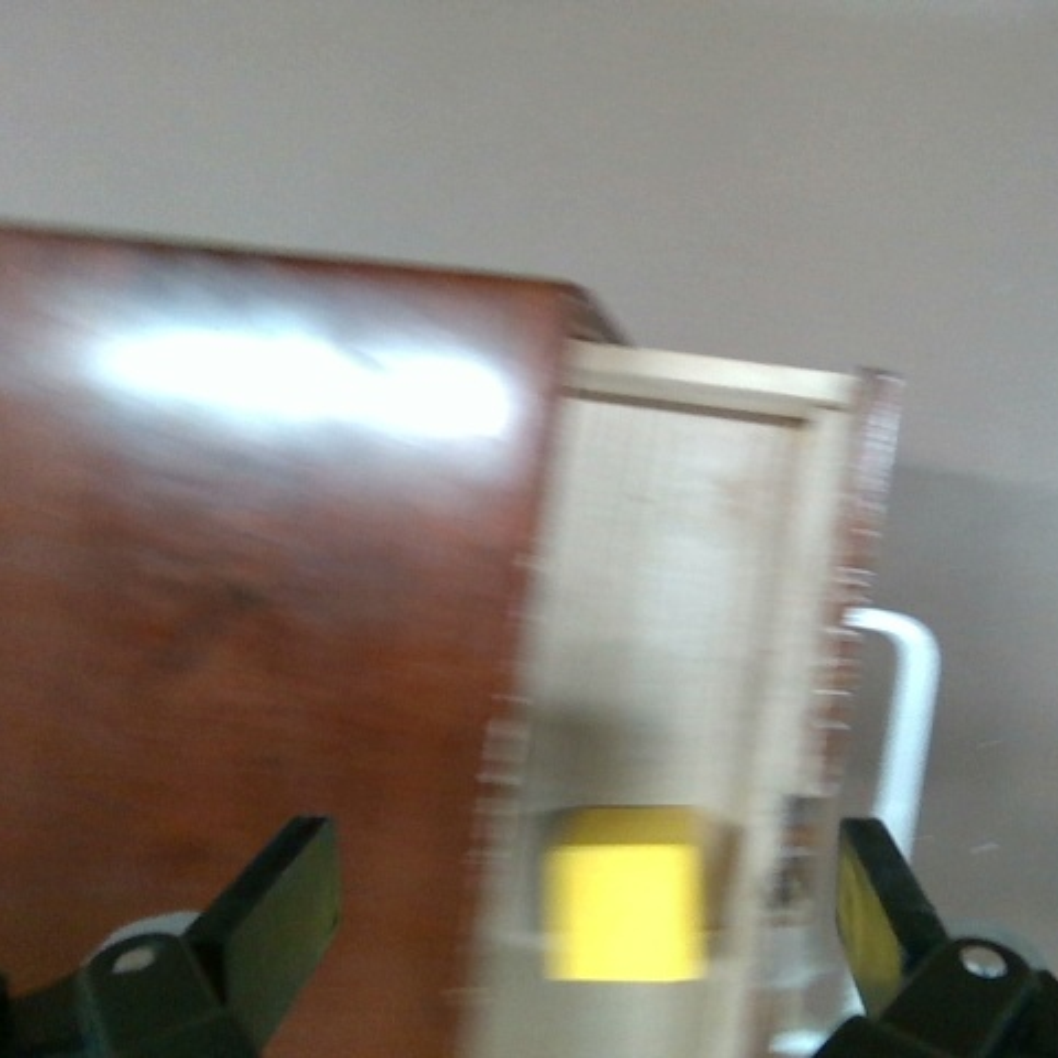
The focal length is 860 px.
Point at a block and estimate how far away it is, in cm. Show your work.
Position in the image: (627, 891)
Edges: (623, 807), (623, 981)
Span in pixels = 981 − 807 = 174 px
Real span ≈ 5.8 cm
Depth = focal length × real span ÷ span in pixels = 860 × 5.8 ÷ 174 = 28.7 cm
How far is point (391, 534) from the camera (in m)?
0.276
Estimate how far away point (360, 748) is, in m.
0.278
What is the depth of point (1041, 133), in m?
0.437
